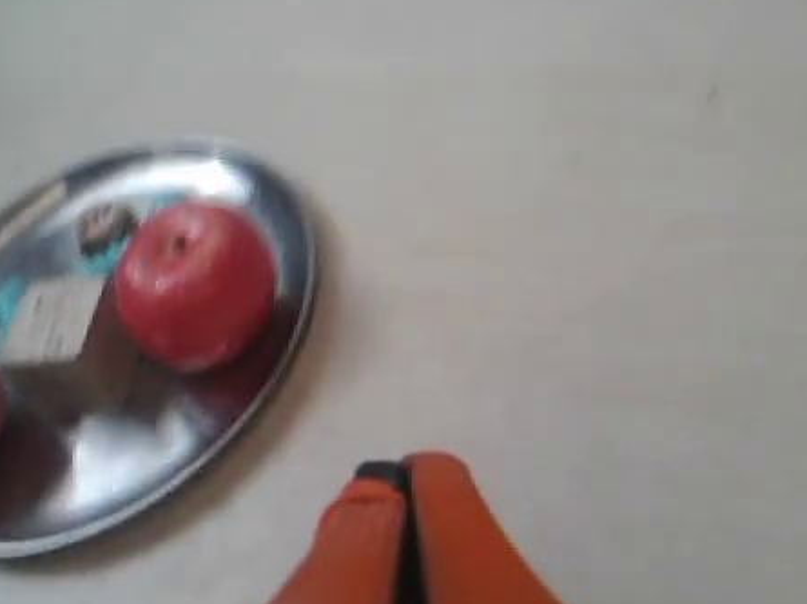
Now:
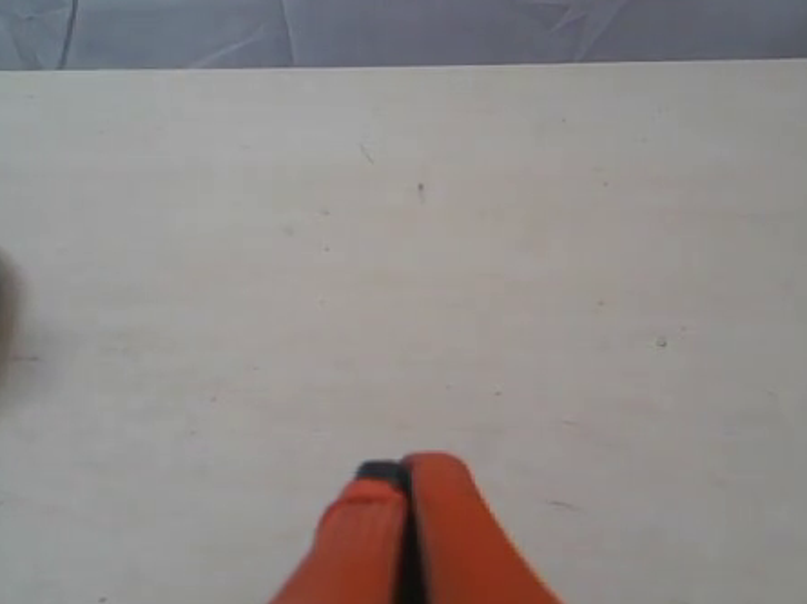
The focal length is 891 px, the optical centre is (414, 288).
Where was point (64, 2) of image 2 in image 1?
out of view
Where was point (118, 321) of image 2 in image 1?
[428, 282]
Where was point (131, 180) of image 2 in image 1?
[413, 102]
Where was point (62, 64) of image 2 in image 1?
out of view
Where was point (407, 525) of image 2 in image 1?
on the gripper
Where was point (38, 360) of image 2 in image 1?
[365, 323]
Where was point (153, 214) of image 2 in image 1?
[440, 149]
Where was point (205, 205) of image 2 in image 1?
[490, 137]
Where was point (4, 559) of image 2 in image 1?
hidden
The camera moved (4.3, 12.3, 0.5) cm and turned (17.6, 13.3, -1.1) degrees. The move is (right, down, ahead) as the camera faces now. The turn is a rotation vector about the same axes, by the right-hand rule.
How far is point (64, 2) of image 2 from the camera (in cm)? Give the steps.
Same point in image 1: out of view, so can't triangulate
Estimated depth ~ 80.5 cm
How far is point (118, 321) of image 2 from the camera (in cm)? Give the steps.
Same point in image 1: (428, 282)
Lens distortion: small
Corrected for the turn = (428, 282) rotated by (-17.6, -13.3, 1.1) degrees = (209, 567)
Disparity in y = 567 - 321 = 246 px
Pixels from centre = 567 - 288 = 279 px
Depth = (focal length * move down - pixels from centre * move ahead) / disparity = (891 * 12.3 - 279 * 0.5) / 246 = (10959.3 - 139.5) / 246 = 10819.8 / 246 = 44.0 cm
